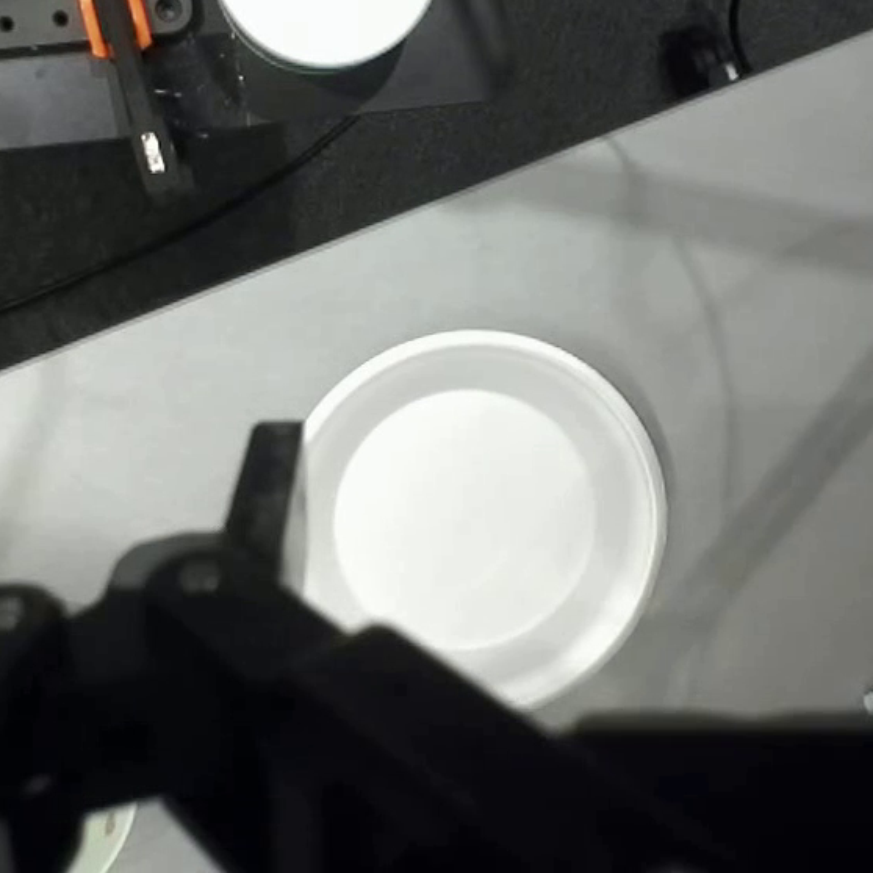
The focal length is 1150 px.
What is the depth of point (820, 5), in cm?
147.0
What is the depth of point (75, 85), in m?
0.565
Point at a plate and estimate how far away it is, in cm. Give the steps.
Position in the image: (484, 468)
Endpoints: (309, 421), (653, 581)
Apparent size = √((653 − 309)² + (581 − 421)²) = 379 px
Actual size ≈ 21.7 cm
Distance from the camera = focal length × actual size ÷ apparent size = 1150 × 21.7 ÷ 379 = 65.8 cm
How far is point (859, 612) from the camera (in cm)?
69.9
